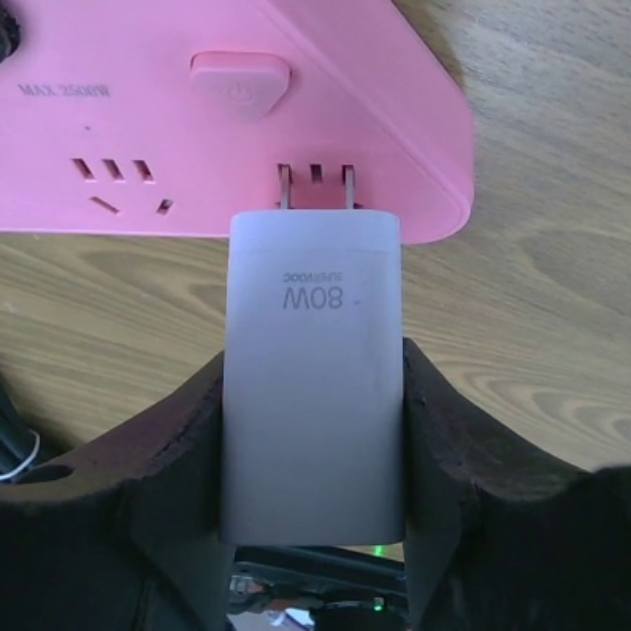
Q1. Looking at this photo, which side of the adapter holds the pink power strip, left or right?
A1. left

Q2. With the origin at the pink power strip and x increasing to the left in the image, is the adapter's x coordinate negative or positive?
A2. negative

